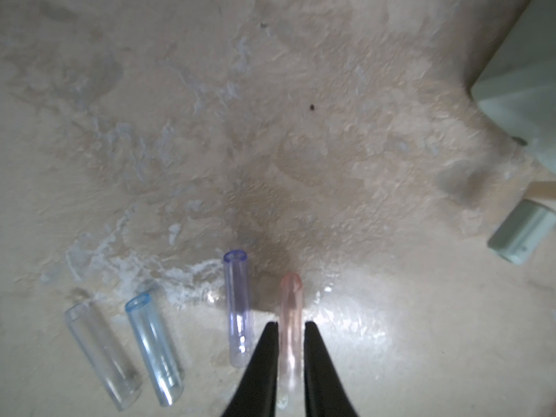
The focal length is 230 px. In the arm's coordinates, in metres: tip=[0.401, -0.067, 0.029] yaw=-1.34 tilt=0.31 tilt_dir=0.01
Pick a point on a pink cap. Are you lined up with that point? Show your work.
Pink cap: at (291, 300)
Where the gripper would land: (292, 318)
Error right in the image: about -0.001 m
Error up in the image: about 0.010 m
Image right, in the arm's axes = (cos(yaw), sin(yaw)) = (cos(-1.34), sin(-1.34)) = (0.229, -0.973)
Image up, in the arm's axes = (-sin(yaw), cos(yaw)) = (0.973, 0.229)
Move = error right * image right + error up * image up = -0.001 * (0.229, -0.973) + 0.010 * (0.973, 0.229) = (0.010, 0.003) m
New position = tip + move = (0.401, -0.067) + (0.010, 0.003) = (0.411, -0.064) m
Distance to move = sqrt(0.010^2 + 0.003^2) = 0.010 m
Lined up (within 0.02 m)? 0.010 < 0.02, so yes
